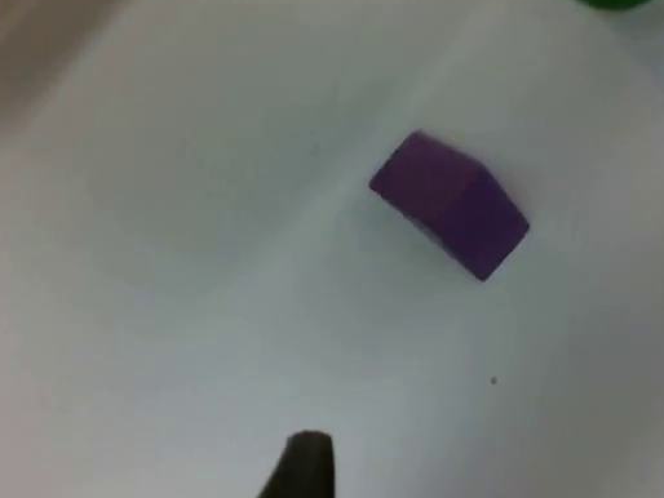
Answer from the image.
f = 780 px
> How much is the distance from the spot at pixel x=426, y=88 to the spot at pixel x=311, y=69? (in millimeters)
45
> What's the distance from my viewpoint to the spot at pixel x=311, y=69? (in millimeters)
307
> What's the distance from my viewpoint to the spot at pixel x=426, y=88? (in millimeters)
305
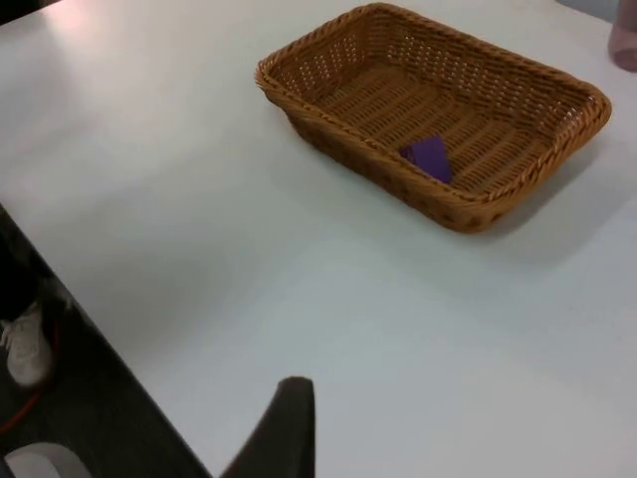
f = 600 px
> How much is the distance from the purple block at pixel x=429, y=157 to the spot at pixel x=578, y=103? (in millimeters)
140
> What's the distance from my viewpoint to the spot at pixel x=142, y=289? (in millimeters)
508
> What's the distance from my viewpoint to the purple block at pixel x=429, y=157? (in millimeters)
547
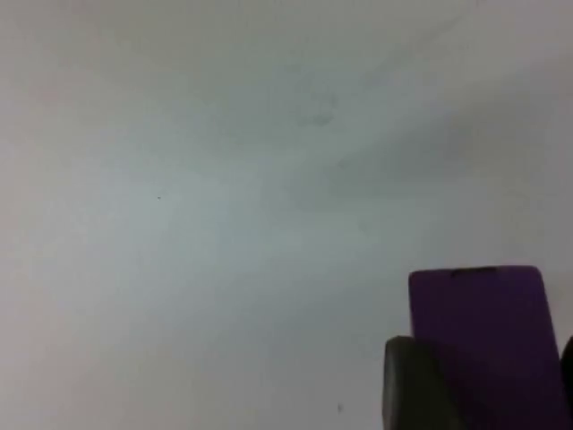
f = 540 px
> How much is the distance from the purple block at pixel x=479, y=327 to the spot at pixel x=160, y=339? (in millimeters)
131
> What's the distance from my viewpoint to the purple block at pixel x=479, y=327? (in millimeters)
112
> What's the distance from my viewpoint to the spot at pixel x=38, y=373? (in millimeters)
215
